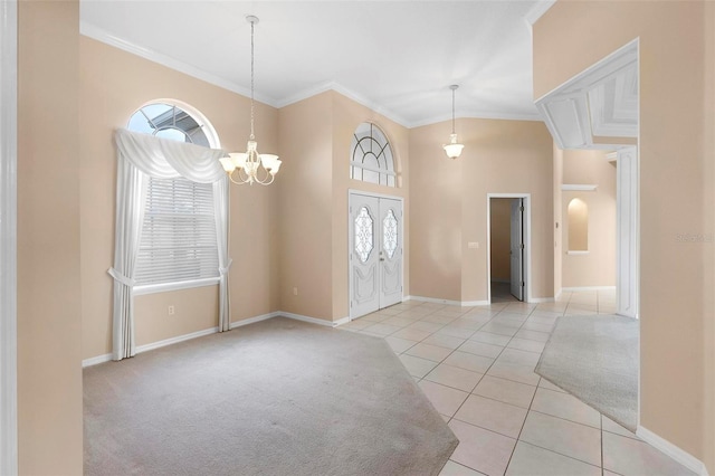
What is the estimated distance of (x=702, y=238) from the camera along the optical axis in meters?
2.01

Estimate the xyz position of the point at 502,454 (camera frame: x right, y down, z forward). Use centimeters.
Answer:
(94, 140, 217)

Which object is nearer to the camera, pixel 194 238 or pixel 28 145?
pixel 28 145

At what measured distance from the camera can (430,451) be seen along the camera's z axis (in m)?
2.19

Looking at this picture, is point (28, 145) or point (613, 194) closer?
point (28, 145)

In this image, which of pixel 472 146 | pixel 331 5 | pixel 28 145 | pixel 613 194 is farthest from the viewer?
pixel 613 194

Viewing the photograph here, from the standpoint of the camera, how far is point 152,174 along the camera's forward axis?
159 inches

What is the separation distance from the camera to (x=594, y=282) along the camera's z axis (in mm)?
8000

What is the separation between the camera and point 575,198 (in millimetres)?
8062

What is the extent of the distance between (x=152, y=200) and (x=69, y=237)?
324cm

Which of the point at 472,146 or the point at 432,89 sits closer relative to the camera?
the point at 432,89

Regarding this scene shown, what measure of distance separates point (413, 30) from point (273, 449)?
13.8 feet

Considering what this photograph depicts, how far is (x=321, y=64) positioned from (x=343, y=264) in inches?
113

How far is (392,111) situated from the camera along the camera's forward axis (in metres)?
6.29

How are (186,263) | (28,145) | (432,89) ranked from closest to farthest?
1. (28,145)
2. (186,263)
3. (432,89)

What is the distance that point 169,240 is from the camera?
171 inches

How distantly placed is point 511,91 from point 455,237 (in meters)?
2.65

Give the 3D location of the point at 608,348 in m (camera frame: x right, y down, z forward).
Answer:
(3.10, 1.36, 4.13)

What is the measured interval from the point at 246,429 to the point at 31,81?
93.0 inches

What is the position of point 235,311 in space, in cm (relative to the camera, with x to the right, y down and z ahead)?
(-185, 111, 507)

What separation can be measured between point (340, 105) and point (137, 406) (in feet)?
14.8

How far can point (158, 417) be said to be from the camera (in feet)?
8.58

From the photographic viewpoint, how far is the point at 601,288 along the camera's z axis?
799 cm
